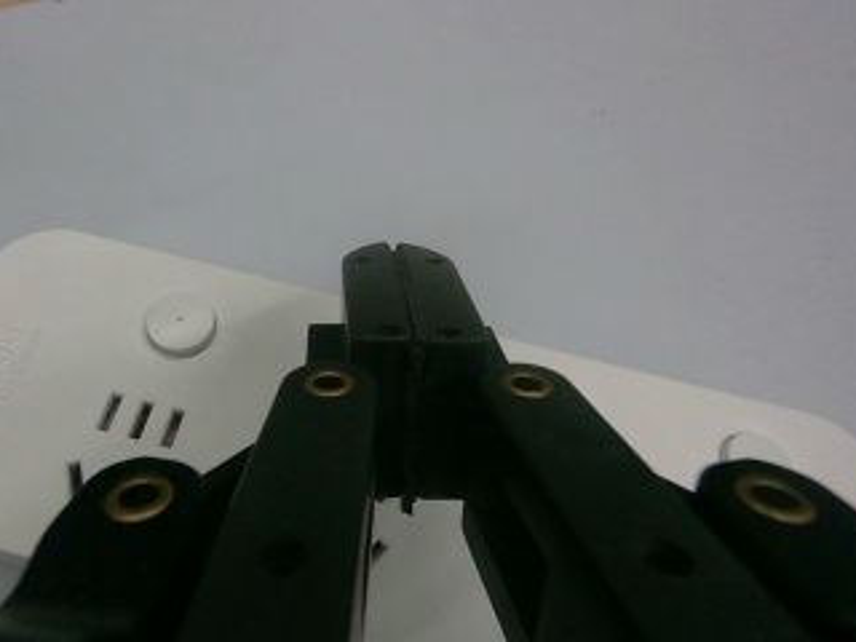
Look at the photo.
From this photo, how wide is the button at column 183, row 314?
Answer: 0.6 inches
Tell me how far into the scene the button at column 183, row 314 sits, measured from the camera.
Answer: 4.9 inches
